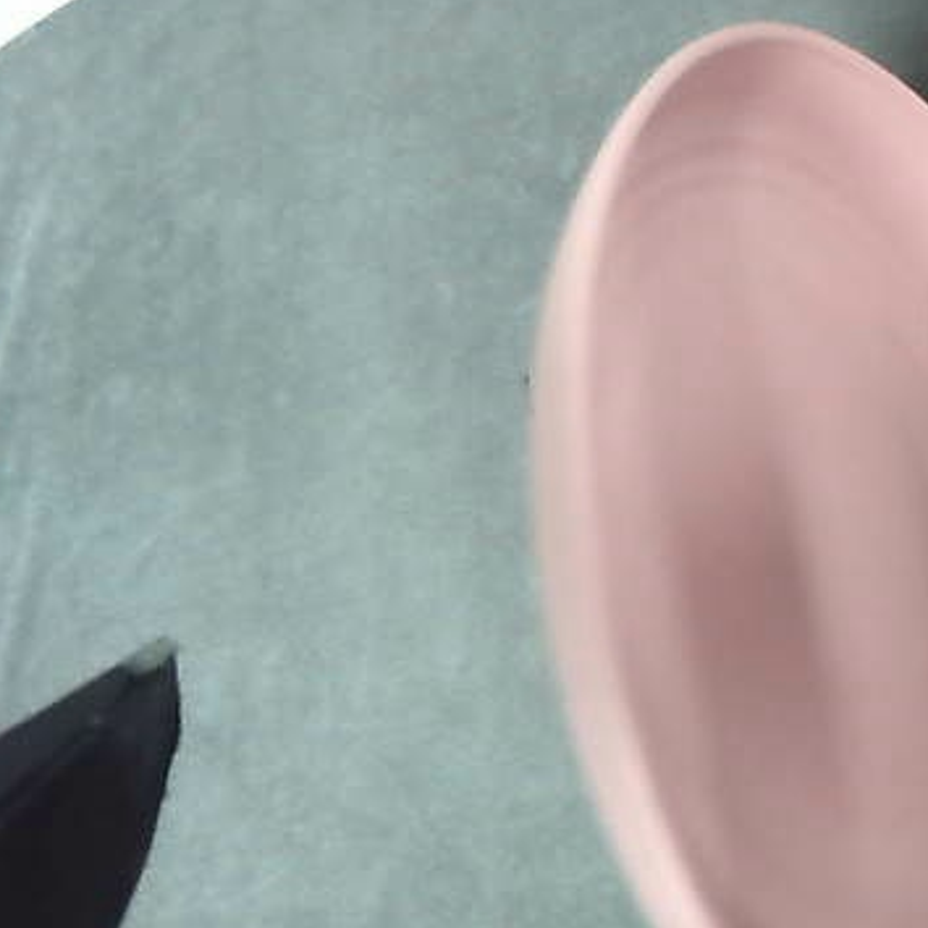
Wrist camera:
The axial distance from the jaws to the pink plate at <816, 601> is 4 inches.
